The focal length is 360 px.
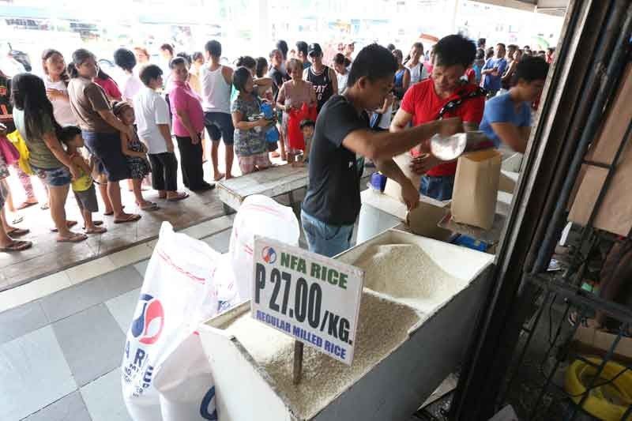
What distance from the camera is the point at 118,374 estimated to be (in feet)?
6.19

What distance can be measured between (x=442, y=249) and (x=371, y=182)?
92 centimetres

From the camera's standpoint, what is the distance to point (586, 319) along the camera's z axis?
2234 millimetres

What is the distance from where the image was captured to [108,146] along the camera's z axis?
10.5 ft

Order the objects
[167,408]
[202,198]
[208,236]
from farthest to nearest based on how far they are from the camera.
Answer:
[202,198] → [208,236] → [167,408]

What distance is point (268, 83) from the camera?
171 inches

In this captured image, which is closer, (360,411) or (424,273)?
(360,411)

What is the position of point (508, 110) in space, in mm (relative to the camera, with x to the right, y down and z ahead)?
(1068, -557, 2004)

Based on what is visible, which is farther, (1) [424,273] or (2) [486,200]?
(2) [486,200]

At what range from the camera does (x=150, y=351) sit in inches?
45.3

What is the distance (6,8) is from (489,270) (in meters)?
5.81

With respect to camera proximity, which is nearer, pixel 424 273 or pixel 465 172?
pixel 424 273

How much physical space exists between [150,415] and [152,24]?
21.1 feet

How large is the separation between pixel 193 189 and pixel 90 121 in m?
1.36

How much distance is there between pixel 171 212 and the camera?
12.2 feet

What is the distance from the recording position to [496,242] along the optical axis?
166cm

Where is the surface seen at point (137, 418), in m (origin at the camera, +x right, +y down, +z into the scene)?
(-0.63, 0.73, 1.26)

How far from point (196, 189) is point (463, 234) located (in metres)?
3.30

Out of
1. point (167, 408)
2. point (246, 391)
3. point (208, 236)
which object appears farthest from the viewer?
point (208, 236)

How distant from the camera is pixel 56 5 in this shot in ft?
15.7

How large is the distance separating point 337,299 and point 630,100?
86 cm

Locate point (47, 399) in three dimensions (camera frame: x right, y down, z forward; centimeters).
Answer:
(-130, 92, 175)

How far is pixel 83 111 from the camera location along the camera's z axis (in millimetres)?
3000
